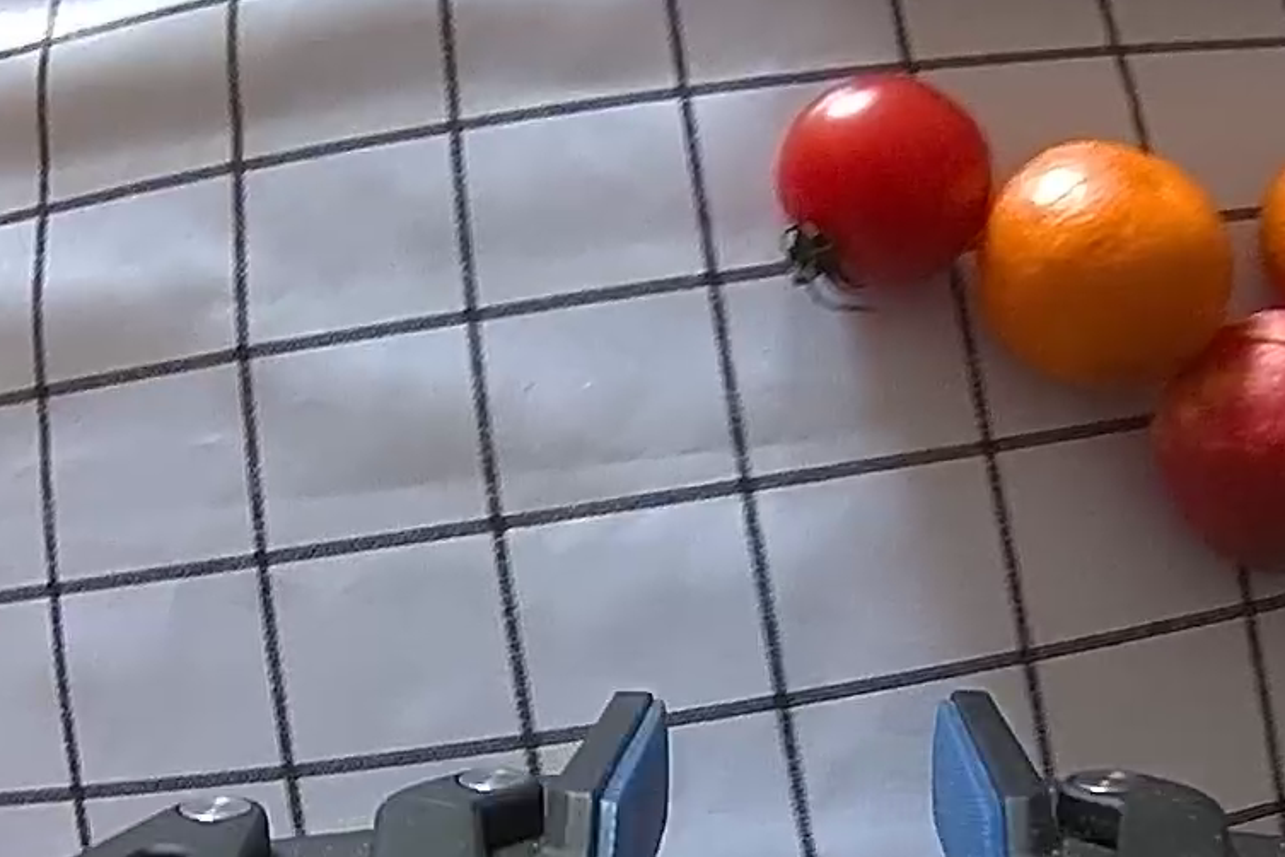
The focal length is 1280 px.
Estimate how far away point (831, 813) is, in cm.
19.9
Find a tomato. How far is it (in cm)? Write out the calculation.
Pixel: (884, 178)
Edge pixels: (775, 191), (991, 173)
Size in the image = √((991 − 775)² + (191 − 173)²) = 217 px
Physical size ≈ 3.4 cm
Distance = focal length × physical size / size in the image = 1280 × 3.4 / 217 = 20.1 cm
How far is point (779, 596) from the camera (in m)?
0.205
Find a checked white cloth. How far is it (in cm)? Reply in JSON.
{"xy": [116, 169], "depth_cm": 20.8}
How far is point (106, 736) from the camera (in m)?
0.189
